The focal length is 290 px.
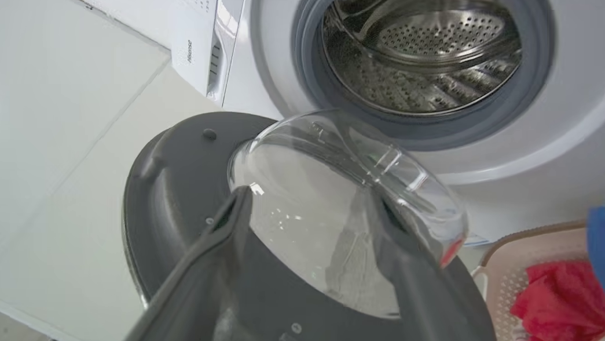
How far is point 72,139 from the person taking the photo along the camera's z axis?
1137mm

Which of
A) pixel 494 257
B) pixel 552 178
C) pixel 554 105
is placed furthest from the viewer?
pixel 494 257

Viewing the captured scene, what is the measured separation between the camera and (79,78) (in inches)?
50.15

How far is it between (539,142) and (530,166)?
43mm

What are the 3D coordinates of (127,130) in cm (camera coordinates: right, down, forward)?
(-75.2, -17.0, 122.8)

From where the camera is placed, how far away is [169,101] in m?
1.324

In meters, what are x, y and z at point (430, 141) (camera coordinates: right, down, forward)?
(0.228, -0.051, 0.513)

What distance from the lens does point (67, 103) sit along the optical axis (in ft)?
3.975

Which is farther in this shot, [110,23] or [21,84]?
[110,23]

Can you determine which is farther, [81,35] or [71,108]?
[81,35]

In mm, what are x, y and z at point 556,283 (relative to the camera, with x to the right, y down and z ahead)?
(409, 182, 439)

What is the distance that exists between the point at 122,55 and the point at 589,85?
5.532ft

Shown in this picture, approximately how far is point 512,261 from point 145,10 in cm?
166.8

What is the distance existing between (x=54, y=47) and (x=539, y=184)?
184.0 cm

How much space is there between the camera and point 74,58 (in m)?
1.307

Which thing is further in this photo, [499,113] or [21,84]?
[21,84]

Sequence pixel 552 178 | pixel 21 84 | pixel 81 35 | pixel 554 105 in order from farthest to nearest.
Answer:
pixel 81 35 → pixel 21 84 → pixel 552 178 → pixel 554 105

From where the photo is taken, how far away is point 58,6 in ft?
4.559

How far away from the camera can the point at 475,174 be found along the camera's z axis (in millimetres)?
516

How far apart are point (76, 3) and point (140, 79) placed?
0.564 metres

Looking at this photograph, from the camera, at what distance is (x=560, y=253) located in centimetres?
46.9

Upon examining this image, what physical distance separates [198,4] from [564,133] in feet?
1.855

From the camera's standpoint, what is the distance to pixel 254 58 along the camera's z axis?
481mm
